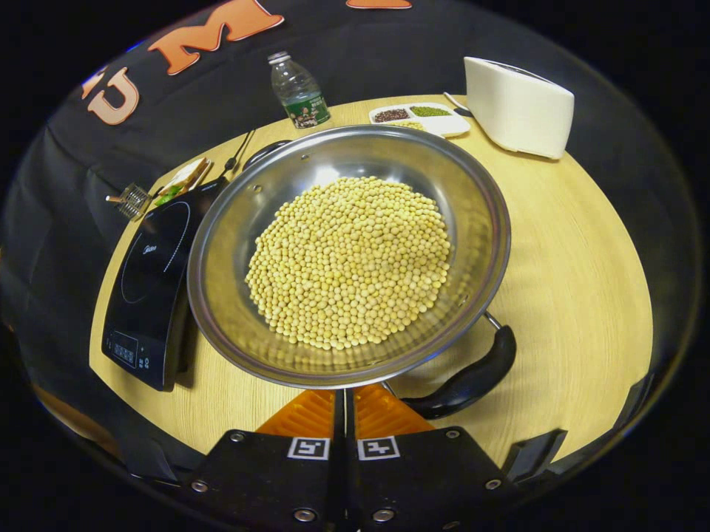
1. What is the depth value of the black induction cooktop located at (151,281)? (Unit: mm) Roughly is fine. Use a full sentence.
Along the camera's viewing axis, the black induction cooktop located at (151,281) is 250 millimetres out.
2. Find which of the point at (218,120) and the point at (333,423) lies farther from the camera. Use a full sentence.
Between the point at (333,423) and the point at (218,120), the one that lies farther from the camera is the point at (218,120).
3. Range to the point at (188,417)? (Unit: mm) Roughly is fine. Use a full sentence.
Looking through the camera, the point at (188,417) is about 186 millimetres away.
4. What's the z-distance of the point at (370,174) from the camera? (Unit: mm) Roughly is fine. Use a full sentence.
Looking through the camera, the point at (370,174) is about 237 millimetres away.
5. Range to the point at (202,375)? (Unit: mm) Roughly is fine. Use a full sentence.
The depth of the point at (202,375) is 213 millimetres.
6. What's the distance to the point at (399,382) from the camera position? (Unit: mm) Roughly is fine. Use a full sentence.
In camera coordinates, the point at (399,382) has a depth of 179 millimetres.
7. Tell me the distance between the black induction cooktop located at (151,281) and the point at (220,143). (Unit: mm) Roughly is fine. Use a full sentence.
As the crow flies, the black induction cooktop located at (151,281) to the point at (220,143) is 625 millimetres.
